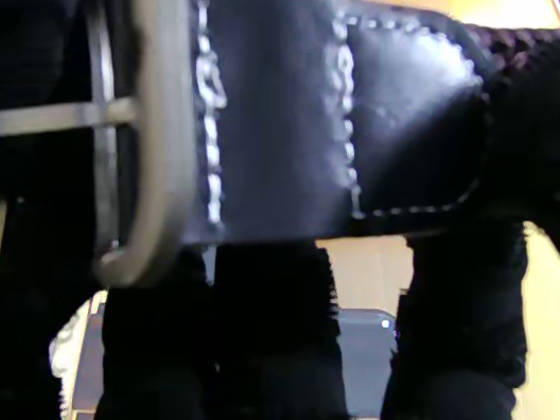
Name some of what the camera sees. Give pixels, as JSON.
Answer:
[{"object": "metal buckle", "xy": [143, 69]}]

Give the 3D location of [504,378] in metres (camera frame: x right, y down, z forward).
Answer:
(0.042, 0.032, 0.111)

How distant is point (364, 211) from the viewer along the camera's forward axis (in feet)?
0.267

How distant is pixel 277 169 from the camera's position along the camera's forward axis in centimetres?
7.4

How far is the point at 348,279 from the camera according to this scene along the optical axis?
50.1cm

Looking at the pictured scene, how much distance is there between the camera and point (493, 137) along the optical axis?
0.087 metres

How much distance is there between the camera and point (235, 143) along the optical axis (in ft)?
0.234

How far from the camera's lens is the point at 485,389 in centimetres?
10.9

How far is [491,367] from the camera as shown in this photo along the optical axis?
0.362 feet

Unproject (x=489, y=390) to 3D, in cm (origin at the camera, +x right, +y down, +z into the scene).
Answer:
(3.8, 3.3, 10.9)

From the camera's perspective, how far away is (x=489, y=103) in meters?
0.089
